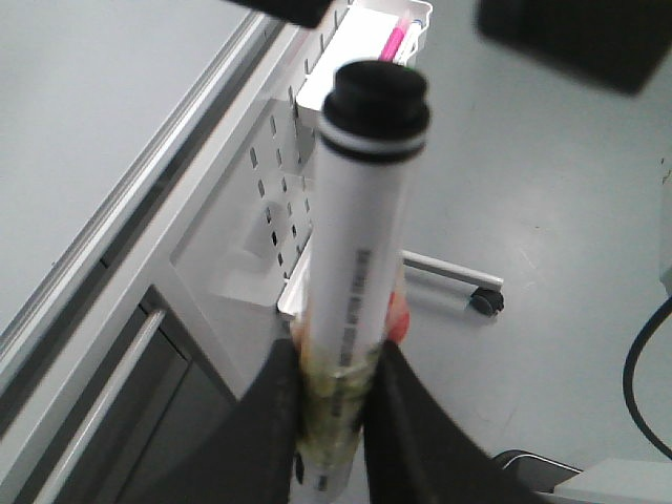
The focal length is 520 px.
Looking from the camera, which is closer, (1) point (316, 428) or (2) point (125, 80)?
(1) point (316, 428)

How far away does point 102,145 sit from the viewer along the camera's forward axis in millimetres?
254

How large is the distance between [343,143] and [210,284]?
374 mm

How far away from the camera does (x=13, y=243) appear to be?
0.22 metres

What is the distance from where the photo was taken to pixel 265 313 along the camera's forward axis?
0.59m

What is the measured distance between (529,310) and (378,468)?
1.13 metres

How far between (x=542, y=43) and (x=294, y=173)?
46.7 cm

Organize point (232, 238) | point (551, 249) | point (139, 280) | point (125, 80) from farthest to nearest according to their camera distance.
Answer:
point (551, 249) > point (232, 238) > point (139, 280) > point (125, 80)

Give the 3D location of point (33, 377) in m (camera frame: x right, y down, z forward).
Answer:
(-0.153, 0.074, 0.263)

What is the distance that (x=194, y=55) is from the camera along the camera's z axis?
12.10 inches

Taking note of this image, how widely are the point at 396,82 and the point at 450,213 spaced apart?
1.25 metres

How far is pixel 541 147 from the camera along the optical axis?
54.52 inches

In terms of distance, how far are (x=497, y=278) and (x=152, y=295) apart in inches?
34.45

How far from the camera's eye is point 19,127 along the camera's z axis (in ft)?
0.68

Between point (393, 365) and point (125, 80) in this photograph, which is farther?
point (125, 80)

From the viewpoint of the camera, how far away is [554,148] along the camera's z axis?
4.537 feet

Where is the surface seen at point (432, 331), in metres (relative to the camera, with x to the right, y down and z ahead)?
(0.204, 0.214, 1.106)

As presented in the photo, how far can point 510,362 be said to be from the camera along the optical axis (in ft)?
3.51

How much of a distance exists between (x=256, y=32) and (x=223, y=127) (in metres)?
0.07

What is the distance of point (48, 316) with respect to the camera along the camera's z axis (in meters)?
0.25

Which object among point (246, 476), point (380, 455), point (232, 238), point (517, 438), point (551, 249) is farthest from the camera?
point (551, 249)

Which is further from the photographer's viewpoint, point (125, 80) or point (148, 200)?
point (148, 200)

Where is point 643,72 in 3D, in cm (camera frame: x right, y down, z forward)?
(5.1, -2.6, 8.7)
